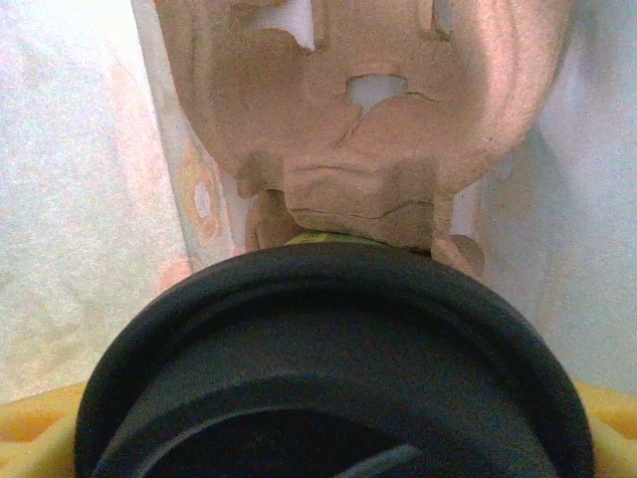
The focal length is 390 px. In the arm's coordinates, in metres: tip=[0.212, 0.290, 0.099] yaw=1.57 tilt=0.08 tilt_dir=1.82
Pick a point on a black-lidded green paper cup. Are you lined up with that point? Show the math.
Black-lidded green paper cup: at (328, 378)
Going straight down, the gripper lands at: (307, 237)
Error right in the image ~ -0.002 m
Error up in the image ~ 0.036 m, after correcting for the viewing angle (in raw pixels, the point is below the landing spot)
Image right, in the arm's axes = (cos(yaw), sin(yaw)) = (cos(1.57), sin(1.57)) = (0.001, 1.000)
Image up, in the arm's axes = (-sin(yaw), cos(yaw)) = (-1.000, 0.001)
Move = error right * image right + error up * image up = -0.002 * (0.001, 1.000) + 0.036 * (-1.000, 0.001) = (-0.036, -0.002) m
New position = tip + move = (0.212, 0.290) + (-0.036, -0.002) = (0.176, 0.288) m
Length of the move = sqrt((-0.036)**2 + (-0.002)**2) = 0.036 m
Lined up (within 0.02 m)? 0.036 >= 0.02, so no
